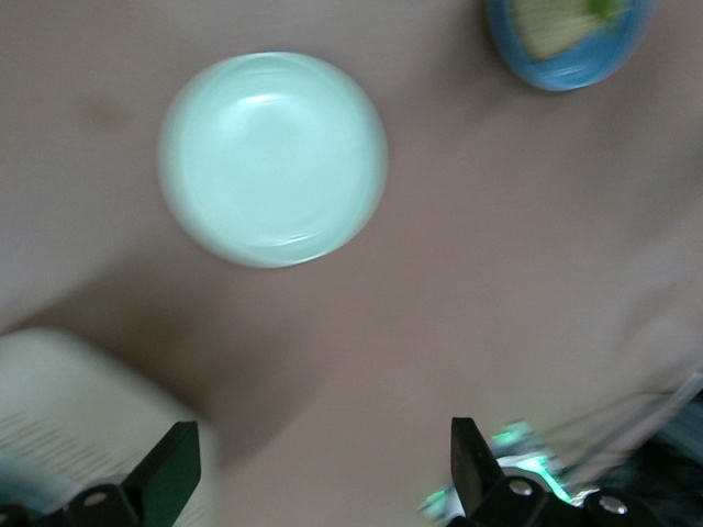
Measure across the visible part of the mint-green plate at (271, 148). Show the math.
Real span ≈ 20.3 cm
Edge pixels: (272, 53), (272, 266)
Span in the image = 266 - 53 = 213 px
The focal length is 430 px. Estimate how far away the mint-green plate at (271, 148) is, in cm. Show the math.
Depth = focal length · real span / span in the image = 430 · 20.3 / 213 = 41.0 cm
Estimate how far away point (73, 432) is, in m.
0.32
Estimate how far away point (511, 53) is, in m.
0.46
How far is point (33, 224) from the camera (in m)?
0.38
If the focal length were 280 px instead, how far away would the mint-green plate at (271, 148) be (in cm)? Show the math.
Depth = focal length · real span / span in the image = 280 · 20.3 / 213 = 26.7 cm
